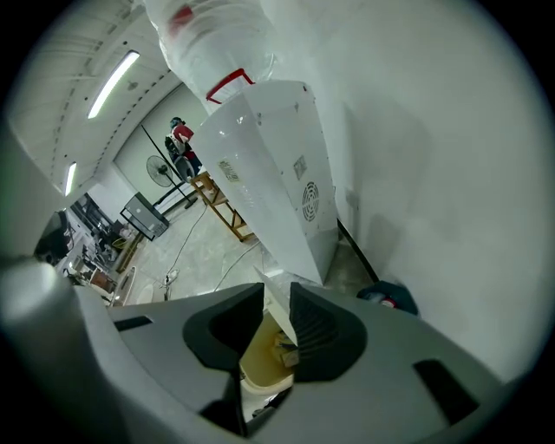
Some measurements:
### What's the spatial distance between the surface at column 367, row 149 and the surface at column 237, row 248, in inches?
approx 46.6 inches

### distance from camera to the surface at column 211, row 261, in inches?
47.5 inches.

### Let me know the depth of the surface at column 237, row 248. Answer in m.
About 1.187 metres from the camera.

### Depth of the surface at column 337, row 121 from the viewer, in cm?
Approximately 36.3 centimetres.

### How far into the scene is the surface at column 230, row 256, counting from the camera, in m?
1.152 metres from the camera.

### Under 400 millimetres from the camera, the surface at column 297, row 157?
Yep

